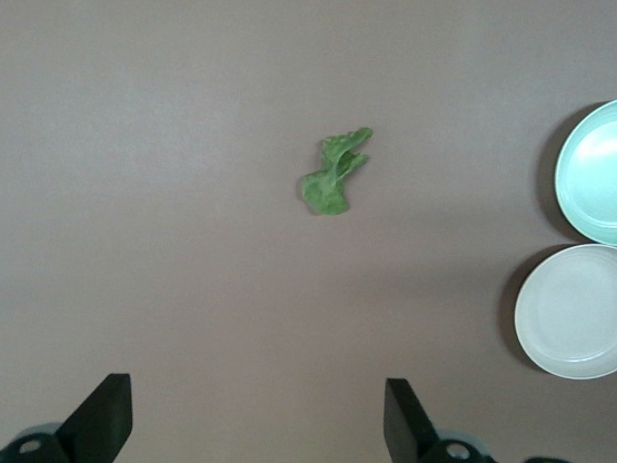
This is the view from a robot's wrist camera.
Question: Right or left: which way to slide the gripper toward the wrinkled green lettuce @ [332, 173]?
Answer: Right

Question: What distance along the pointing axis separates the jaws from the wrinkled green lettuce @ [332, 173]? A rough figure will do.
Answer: 416 mm

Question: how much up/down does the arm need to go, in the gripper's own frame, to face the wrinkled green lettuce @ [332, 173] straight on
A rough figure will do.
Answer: 109 mm up

